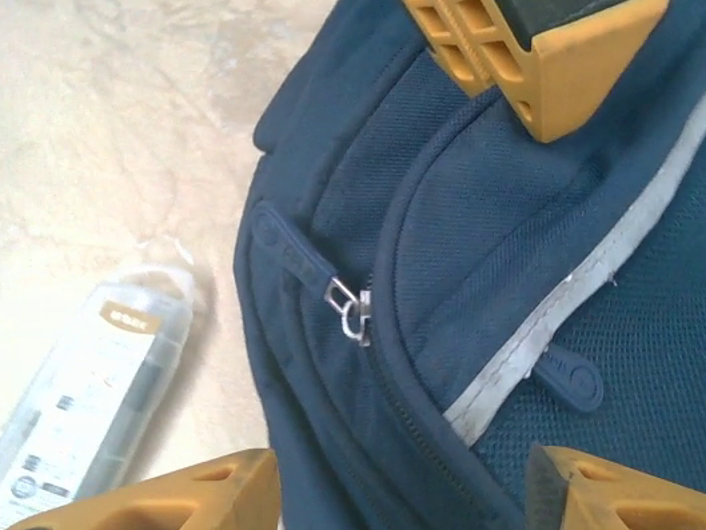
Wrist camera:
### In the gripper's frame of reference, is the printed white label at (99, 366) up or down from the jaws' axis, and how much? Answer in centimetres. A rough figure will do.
The up/down move of the end effector in its own frame that lines it up with the printed white label at (99, 366) is 5 centimetres down.

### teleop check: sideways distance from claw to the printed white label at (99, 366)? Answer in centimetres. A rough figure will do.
For the printed white label at (99, 366): 12 centimetres to the left.

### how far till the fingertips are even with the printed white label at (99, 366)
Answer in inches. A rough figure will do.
Around 4 inches to go.

